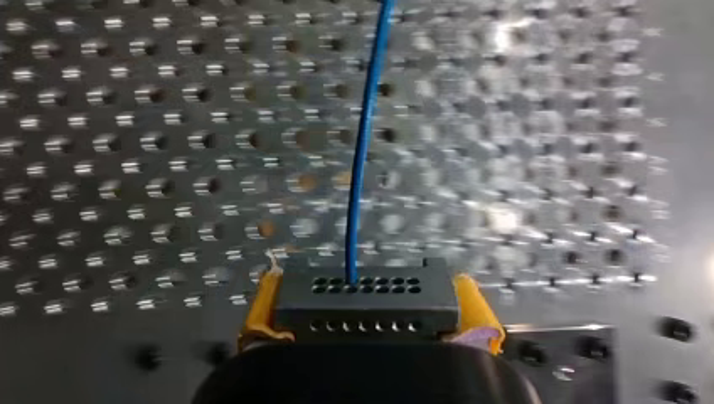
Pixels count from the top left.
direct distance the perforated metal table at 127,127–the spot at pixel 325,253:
101 mm.
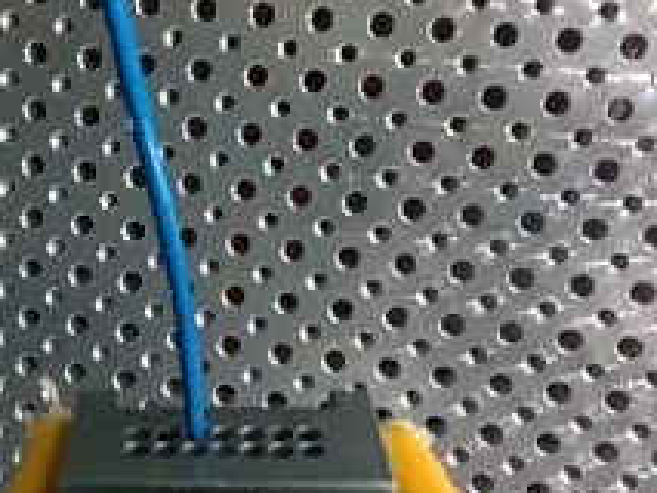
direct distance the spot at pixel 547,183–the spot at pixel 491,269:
35 mm.
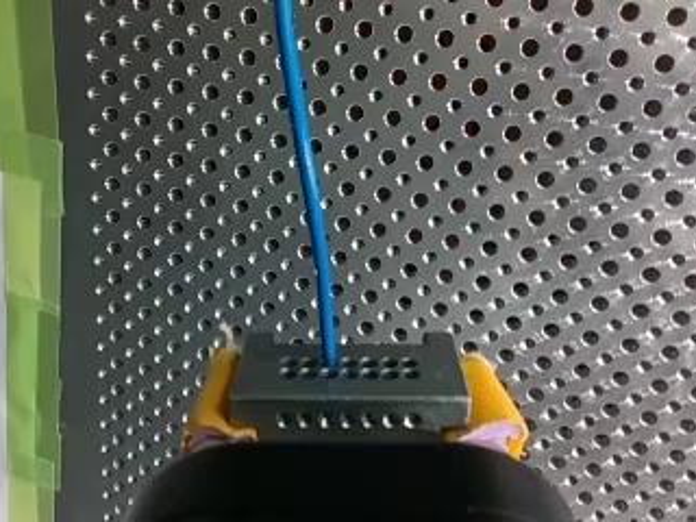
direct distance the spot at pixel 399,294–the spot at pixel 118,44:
206 mm.
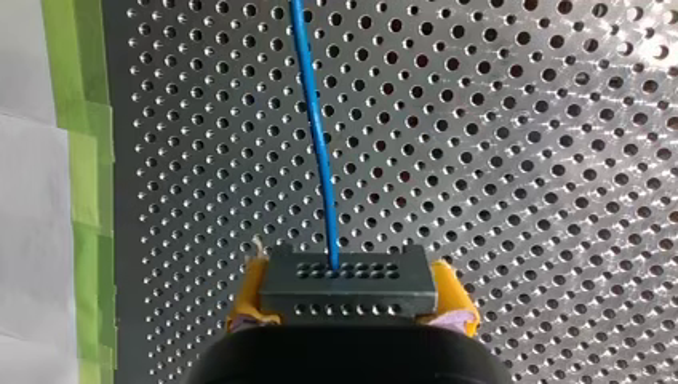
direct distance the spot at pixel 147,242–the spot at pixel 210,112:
133 mm.
